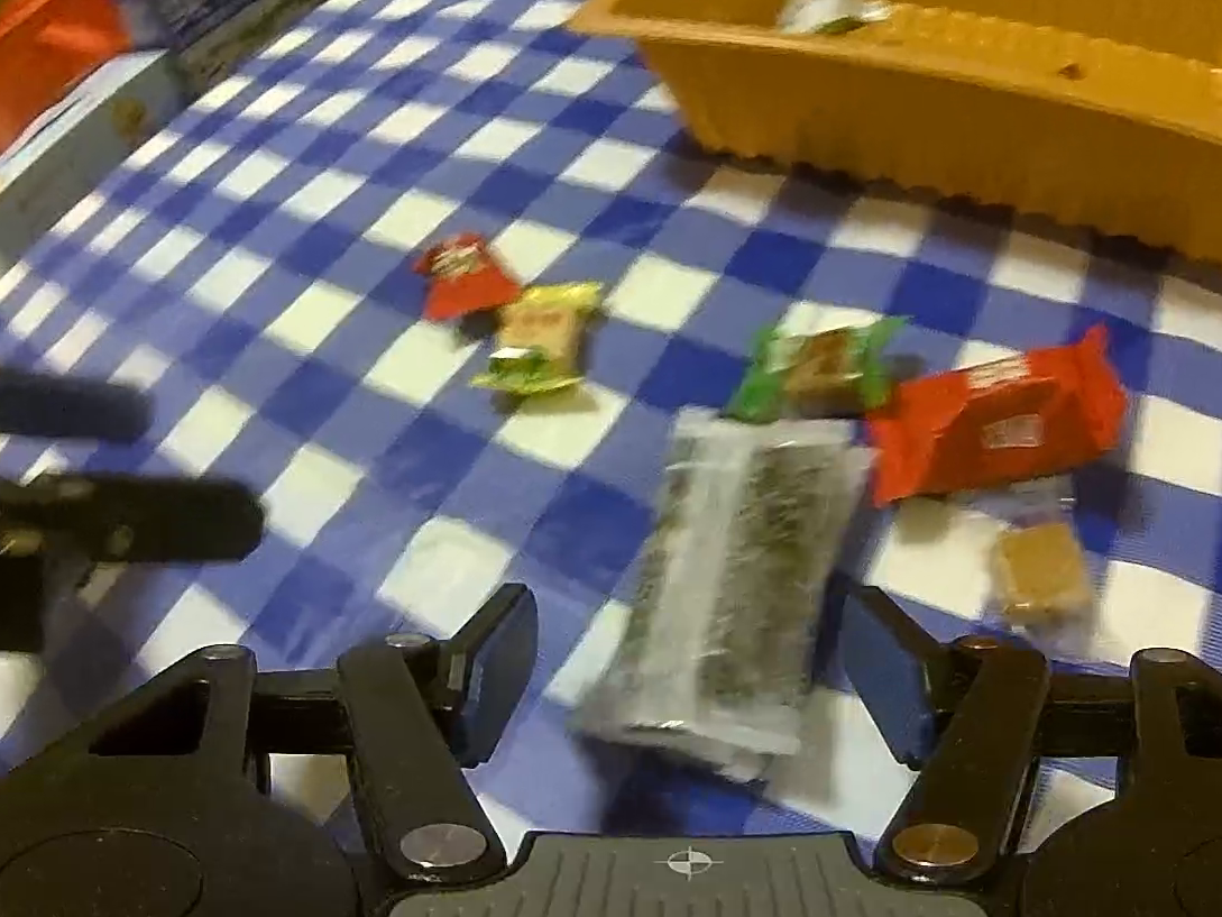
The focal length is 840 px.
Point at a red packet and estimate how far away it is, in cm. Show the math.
Location: (1000, 423)
Edges: (978, 365), (1011, 485)
Apparent size = √((1011 − 978)² + (485 − 365)²) = 124 px
Physical size ≈ 3.0 cm
Depth = focal length × physical size / apparent size = 840 × 3.0 / 124 = 20.3 cm
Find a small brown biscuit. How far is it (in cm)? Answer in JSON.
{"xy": [1039, 575], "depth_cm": 17.5}
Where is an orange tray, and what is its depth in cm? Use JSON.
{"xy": [1017, 165], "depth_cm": 25.1}
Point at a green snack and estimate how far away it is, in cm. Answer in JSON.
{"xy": [820, 361], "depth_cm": 22.1}
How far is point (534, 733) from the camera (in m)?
0.177
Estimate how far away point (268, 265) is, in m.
0.299
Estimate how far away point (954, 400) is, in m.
0.191
